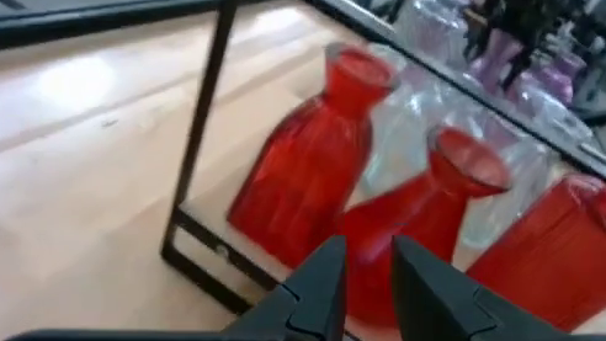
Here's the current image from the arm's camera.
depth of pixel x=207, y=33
approximately 19.7 inches

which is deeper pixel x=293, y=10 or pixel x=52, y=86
pixel x=293, y=10

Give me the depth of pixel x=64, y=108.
approximately 12.4 inches

